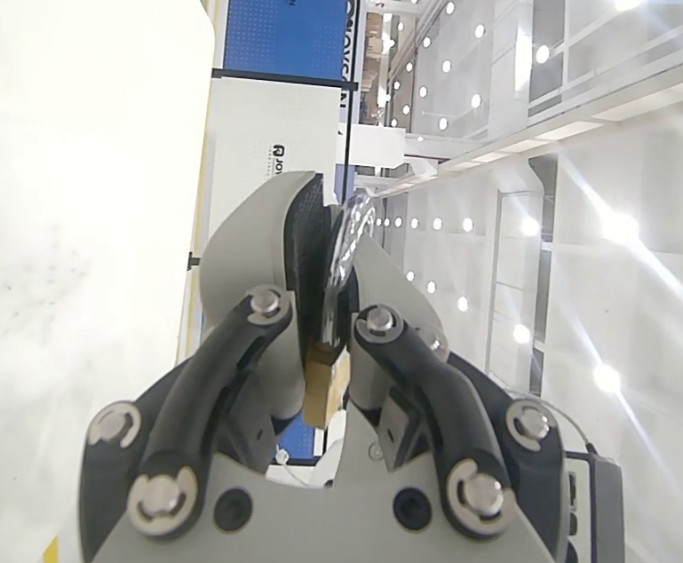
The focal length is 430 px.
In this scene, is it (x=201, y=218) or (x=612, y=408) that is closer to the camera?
(x=201, y=218)

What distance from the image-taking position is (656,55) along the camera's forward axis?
5118 millimetres

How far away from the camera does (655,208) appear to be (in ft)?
18.593

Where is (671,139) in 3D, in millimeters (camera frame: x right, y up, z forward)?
(4539, 1900, 5490)

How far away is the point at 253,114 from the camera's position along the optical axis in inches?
119.94

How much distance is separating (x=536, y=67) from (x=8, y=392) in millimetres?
7835

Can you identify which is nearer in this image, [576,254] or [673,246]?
[673,246]

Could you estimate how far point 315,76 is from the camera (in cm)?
299.7

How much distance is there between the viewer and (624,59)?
17.608ft

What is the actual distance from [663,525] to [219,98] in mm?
7272

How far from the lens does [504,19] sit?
6.539m

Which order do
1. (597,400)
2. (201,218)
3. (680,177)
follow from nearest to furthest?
(201,218) < (680,177) < (597,400)

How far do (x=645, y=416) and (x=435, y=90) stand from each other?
6346mm

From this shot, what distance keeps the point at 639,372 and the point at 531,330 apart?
1654 mm

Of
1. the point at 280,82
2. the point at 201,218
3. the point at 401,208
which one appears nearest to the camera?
the point at 280,82

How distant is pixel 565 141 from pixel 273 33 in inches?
221.33

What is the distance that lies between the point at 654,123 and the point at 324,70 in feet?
17.421

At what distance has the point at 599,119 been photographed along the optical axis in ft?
19.729

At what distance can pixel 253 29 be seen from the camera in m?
2.875

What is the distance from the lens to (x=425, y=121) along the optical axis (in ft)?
27.191

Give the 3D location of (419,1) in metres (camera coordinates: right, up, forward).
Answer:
(1.569, 5.524, 7.671)

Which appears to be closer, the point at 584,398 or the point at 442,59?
the point at 584,398

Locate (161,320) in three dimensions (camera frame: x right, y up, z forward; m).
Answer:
(-0.259, -0.056, 0.617)
